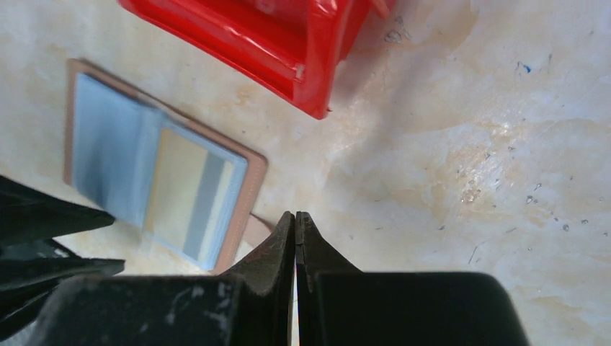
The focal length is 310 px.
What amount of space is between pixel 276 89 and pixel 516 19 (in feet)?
0.346

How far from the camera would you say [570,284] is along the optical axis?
154 millimetres

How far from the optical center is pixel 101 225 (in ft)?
0.807

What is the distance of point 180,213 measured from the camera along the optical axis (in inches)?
8.45

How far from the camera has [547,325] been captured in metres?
0.163

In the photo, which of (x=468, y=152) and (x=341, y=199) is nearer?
(x=468, y=152)

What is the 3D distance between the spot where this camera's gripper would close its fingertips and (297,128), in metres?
0.055

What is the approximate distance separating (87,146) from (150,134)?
0.060 metres

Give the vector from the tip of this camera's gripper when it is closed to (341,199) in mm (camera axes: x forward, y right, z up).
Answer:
(32, 25, 6)

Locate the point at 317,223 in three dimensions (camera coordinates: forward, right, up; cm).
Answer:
(19.1, 0.7, -2.9)

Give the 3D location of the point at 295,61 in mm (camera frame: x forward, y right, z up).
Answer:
(121, -4, 44)

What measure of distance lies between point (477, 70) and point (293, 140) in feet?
0.321

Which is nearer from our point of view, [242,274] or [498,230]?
[242,274]

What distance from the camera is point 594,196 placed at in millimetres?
139

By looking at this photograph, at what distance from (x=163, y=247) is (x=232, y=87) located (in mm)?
143

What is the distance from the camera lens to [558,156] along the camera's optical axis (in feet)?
0.456

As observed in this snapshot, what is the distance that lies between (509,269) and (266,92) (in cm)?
16.2

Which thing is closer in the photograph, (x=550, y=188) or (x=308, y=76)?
(x=308, y=76)

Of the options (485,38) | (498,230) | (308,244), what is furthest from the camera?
(498,230)

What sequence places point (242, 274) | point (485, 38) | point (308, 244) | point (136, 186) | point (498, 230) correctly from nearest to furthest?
point (242, 274) → point (308, 244) → point (485, 38) → point (498, 230) → point (136, 186)

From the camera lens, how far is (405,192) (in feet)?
0.549

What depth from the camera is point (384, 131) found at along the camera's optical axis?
161 mm

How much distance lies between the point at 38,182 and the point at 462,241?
1.120 feet

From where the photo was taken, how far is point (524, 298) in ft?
0.536

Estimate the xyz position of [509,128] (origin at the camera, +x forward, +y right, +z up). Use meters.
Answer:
(0.142, 0.094, 0.021)

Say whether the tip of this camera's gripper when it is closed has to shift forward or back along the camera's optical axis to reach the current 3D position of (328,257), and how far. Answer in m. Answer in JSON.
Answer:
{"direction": "back", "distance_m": 0.060}

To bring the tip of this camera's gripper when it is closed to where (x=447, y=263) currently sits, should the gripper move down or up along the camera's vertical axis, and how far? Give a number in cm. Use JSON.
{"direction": "down", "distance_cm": 2.8}
